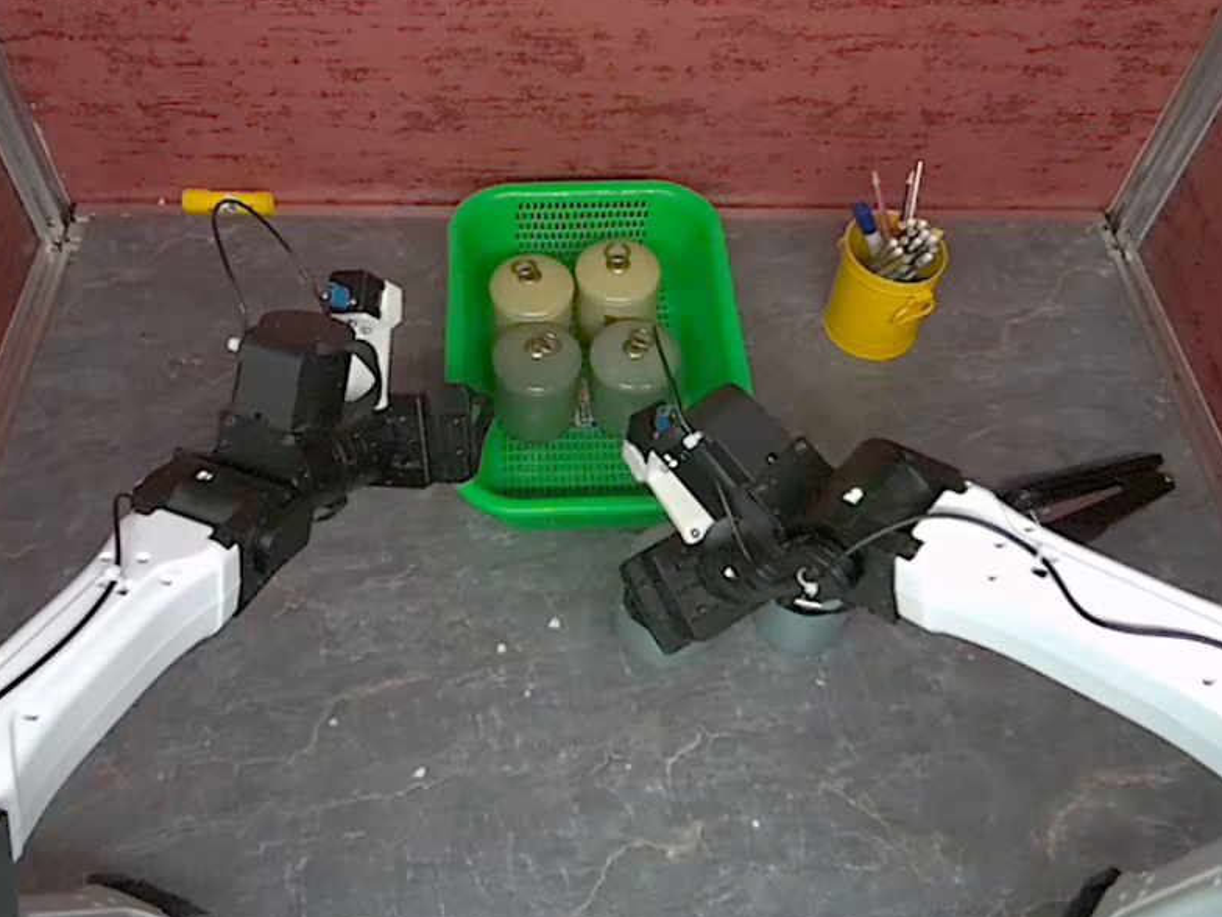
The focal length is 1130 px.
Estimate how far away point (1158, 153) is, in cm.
117.7
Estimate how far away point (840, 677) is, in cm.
91.2
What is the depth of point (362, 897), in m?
0.806
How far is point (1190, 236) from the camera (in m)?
1.172
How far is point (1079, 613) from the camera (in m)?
0.494
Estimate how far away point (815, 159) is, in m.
1.220
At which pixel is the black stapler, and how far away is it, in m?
(1116, 485), 0.998 m
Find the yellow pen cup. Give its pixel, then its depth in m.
(868, 312), 1.061 m
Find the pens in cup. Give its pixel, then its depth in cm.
(904, 247), 97.6 cm
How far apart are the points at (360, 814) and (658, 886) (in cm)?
22.5
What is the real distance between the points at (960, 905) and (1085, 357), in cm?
55.0
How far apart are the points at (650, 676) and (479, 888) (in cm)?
20.5
